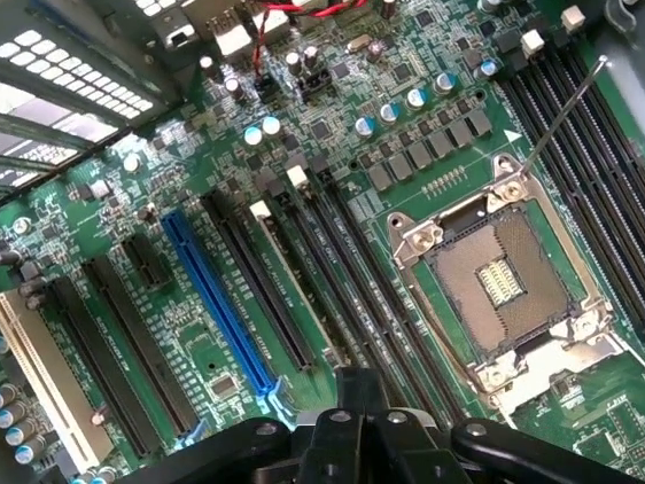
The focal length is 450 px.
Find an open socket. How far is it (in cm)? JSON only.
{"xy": [503, 283], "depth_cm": 20.8}
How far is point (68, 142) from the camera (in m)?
0.187
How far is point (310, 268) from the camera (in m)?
0.208
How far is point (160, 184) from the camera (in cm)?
20.9
